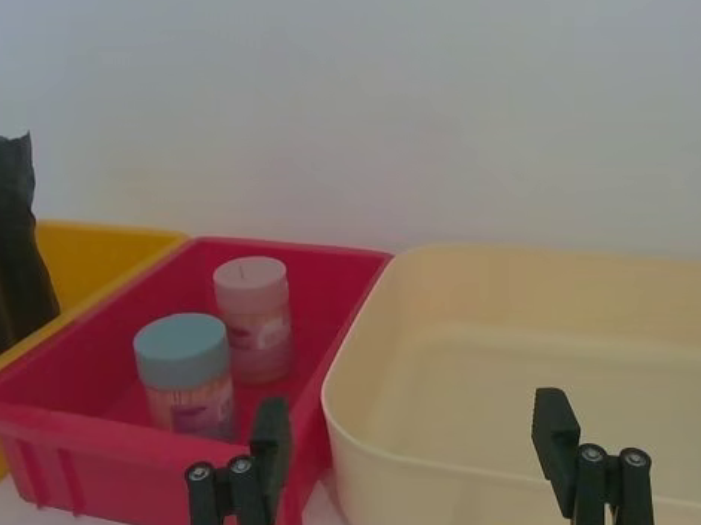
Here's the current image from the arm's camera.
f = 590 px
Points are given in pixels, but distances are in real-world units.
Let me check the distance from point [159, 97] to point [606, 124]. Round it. 37 centimeters
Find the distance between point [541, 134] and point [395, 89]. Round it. 12 centimeters
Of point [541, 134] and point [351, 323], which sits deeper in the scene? Point [541, 134]
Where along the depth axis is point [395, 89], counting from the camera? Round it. 45 centimeters
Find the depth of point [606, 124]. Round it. 41 centimeters
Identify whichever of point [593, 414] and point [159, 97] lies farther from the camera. Point [159, 97]
